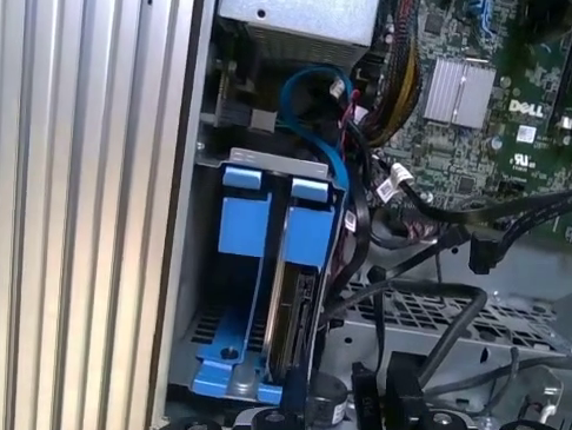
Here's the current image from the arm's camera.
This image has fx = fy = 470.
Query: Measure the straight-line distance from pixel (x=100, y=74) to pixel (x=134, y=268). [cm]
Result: 14.7
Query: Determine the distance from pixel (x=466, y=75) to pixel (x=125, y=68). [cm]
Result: 24.5
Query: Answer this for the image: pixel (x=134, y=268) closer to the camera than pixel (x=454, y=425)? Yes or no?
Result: no
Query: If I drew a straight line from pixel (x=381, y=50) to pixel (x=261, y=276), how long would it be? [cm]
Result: 18.1
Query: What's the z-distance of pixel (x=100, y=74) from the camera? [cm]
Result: 35.0
